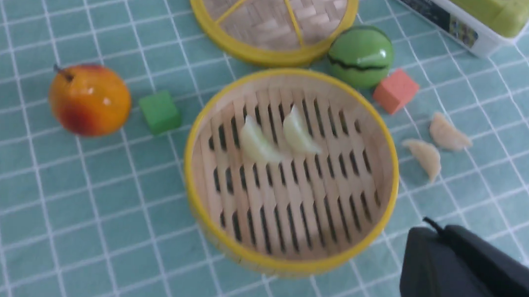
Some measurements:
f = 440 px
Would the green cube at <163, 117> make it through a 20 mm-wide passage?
no

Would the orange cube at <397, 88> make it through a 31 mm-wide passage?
no

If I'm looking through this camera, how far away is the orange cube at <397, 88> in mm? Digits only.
518

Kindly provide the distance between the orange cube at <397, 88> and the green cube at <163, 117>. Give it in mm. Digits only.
269

